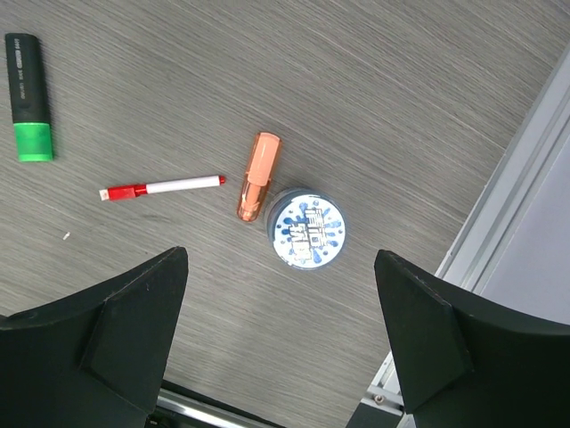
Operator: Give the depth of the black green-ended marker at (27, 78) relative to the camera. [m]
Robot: 0.289 m
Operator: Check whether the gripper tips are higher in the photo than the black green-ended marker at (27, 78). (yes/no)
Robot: no
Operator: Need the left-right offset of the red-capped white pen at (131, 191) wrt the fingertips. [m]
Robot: left: 0.138 m
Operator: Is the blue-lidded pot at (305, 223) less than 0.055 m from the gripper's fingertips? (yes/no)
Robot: no
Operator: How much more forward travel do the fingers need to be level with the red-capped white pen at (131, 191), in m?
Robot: 0.135 m
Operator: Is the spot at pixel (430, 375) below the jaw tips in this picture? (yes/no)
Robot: yes
